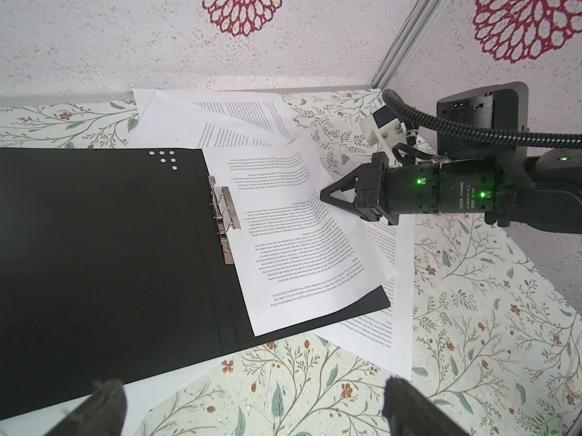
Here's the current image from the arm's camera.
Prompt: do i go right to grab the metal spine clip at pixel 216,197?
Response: No

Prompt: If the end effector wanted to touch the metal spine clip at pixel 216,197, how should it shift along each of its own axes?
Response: 2.4 inches left / 1.7 inches down / 13.1 inches forward

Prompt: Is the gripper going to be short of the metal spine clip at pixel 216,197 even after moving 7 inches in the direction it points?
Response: Yes

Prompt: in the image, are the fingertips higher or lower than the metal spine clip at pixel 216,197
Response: Lower

